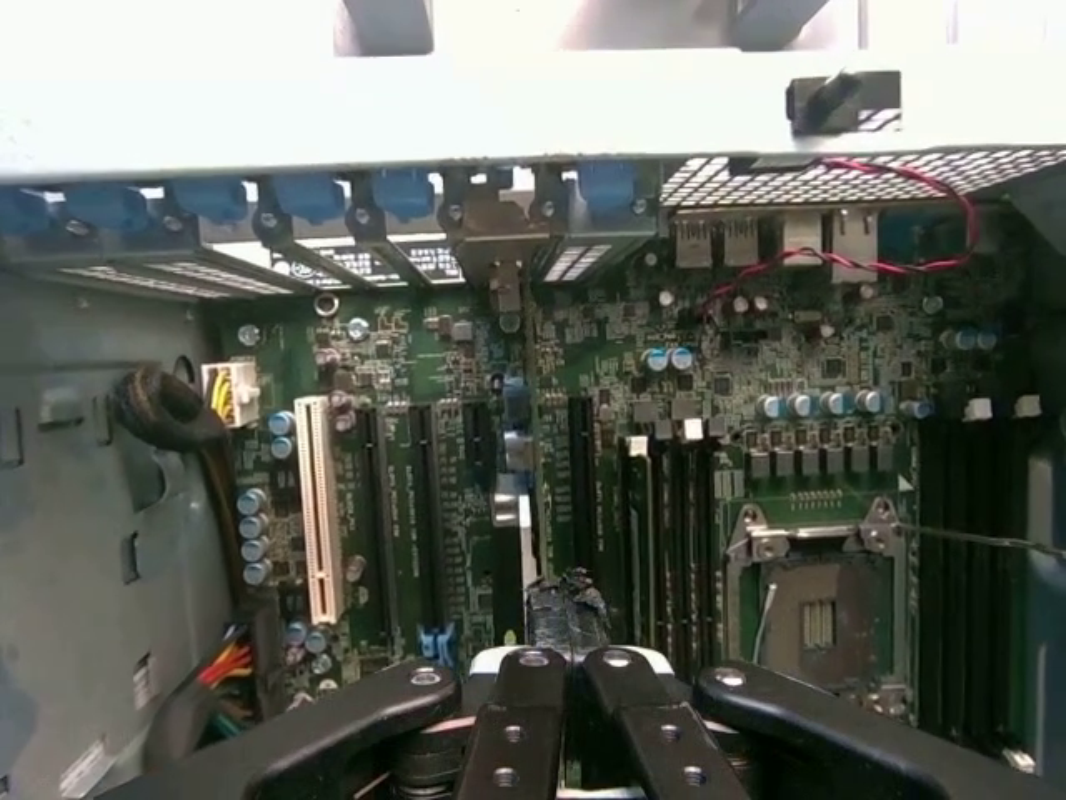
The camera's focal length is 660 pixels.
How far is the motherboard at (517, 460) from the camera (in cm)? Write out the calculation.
True span: about 27.6 cm
Endpoints: (235, 452), (920, 472)
Span in pixels = sqrt((920 - 235)^2 + (472 - 452)^2) = 685 px
Depth = focal length * true span / span in pixels = 660 * 27.6 / 685 = 26.6 cm
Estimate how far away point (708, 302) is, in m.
0.234
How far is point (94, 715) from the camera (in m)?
0.176
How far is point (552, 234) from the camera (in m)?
0.147
